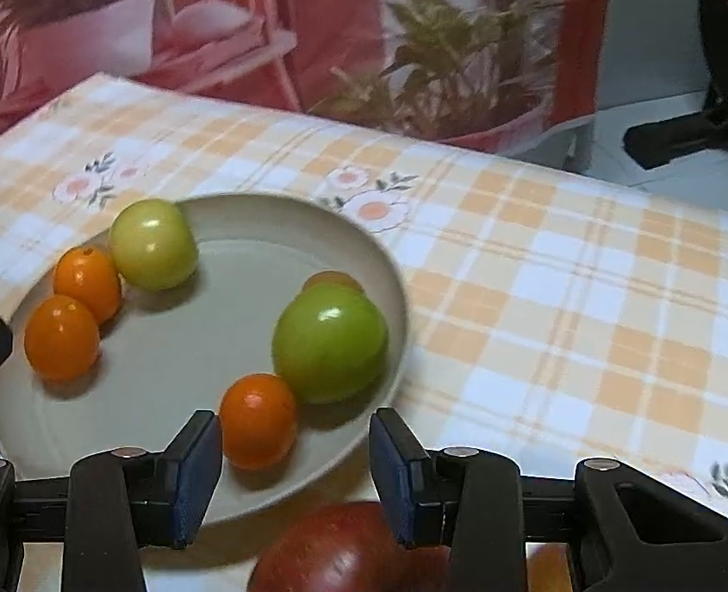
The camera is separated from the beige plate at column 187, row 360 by two hundred ninety-two millimetres.
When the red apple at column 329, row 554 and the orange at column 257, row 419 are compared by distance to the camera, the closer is the red apple.
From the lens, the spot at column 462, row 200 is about three hundred seventy-four millimetres away.
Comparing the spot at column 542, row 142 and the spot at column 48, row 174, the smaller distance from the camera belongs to the spot at column 48, row 174.
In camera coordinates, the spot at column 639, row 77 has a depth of one thousand three hundred thirty-four millimetres.
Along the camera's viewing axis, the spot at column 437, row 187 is three hundred eighty-six millimetres out.
